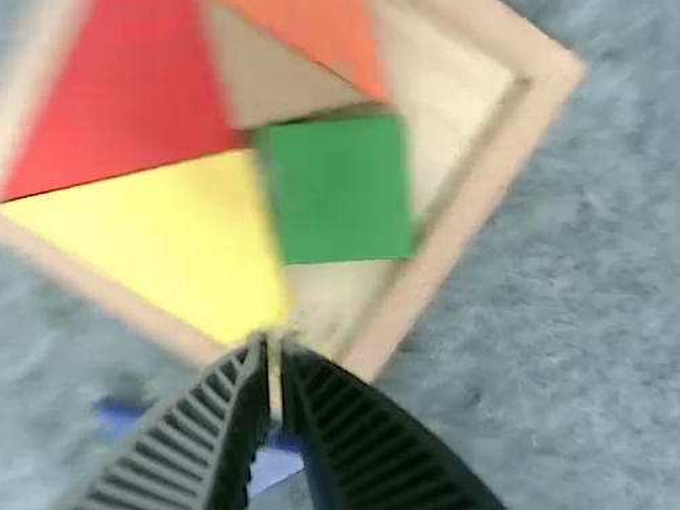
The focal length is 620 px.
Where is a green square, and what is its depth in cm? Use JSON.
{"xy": [338, 185], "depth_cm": 14.4}
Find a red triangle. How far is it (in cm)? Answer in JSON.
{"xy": [120, 90], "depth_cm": 14.0}
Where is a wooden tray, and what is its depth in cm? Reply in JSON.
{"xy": [532, 73], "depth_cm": 13.5}
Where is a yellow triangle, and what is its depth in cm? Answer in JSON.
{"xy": [174, 244], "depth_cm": 15.0}
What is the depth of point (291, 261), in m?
0.150
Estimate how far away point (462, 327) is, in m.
0.160
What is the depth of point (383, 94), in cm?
13.9
